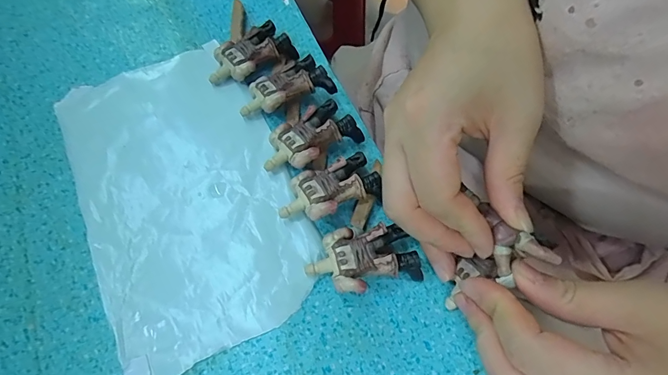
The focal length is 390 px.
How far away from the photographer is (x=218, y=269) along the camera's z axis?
215mm

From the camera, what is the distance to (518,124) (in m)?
0.178

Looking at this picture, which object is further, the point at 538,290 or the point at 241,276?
the point at 241,276

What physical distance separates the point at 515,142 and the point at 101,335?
224 millimetres

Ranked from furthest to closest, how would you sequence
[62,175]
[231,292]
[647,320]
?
[62,175] → [231,292] → [647,320]

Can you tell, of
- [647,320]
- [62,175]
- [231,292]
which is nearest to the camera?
[647,320]

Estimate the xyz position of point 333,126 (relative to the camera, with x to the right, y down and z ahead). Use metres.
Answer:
(-0.001, -0.037, 0.237)

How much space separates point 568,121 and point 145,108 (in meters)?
0.249

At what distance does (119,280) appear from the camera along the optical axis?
0.210 m

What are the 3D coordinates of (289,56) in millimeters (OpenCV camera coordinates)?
(-32, -94, 278)

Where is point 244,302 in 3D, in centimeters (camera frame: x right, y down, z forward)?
(-4.8, 6.1, 20.8)

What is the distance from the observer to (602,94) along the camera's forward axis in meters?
0.173

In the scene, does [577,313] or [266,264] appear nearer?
[577,313]

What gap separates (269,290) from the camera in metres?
0.211

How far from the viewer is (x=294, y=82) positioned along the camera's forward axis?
0.249 meters

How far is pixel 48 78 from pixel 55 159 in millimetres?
66

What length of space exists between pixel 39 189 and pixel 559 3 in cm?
29.1

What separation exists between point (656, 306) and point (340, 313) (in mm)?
139

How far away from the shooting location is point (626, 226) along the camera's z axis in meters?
0.240

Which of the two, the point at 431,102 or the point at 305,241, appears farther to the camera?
the point at 305,241

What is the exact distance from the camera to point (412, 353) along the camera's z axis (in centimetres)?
20.4

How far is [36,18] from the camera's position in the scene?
284mm
